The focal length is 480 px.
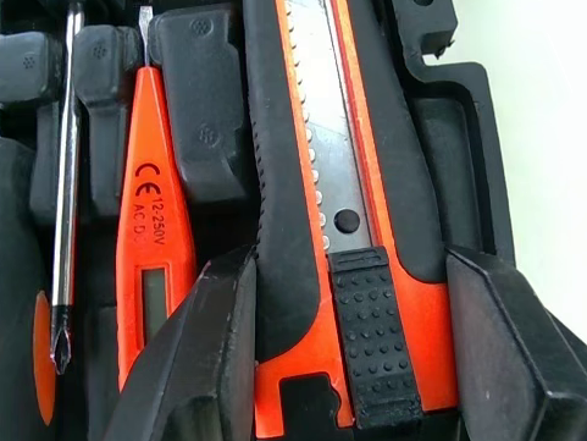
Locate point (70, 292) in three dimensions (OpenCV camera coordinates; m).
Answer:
(-0.050, 0.016, 0.108)

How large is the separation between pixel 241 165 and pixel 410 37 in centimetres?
4.7

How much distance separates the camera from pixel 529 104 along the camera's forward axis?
0.400 feet

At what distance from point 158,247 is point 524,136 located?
0.092 m

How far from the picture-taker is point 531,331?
67 mm

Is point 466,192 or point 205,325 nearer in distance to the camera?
point 205,325

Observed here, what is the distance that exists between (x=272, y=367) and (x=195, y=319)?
24 millimetres

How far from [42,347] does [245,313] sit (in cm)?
5.0

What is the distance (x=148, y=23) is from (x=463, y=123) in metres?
0.080

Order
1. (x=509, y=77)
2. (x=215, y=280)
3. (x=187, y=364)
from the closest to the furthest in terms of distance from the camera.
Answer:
(x=187, y=364), (x=215, y=280), (x=509, y=77)

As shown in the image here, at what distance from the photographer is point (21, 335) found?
10.3cm

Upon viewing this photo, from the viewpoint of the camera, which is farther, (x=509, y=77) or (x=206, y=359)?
(x=509, y=77)

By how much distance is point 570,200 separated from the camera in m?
0.114

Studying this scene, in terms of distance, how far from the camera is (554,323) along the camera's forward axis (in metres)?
0.069

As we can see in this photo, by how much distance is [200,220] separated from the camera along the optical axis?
0.384 feet

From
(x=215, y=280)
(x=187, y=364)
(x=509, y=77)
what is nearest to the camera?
(x=187, y=364)

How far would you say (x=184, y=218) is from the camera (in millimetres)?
107

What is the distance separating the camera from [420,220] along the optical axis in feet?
0.341

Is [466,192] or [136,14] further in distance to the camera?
[136,14]

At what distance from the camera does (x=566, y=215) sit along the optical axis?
11.3 cm

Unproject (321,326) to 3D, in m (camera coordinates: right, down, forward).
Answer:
(0.006, 0.021, 0.096)

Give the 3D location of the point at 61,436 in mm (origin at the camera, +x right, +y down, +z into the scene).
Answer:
(-52, 49, 107)
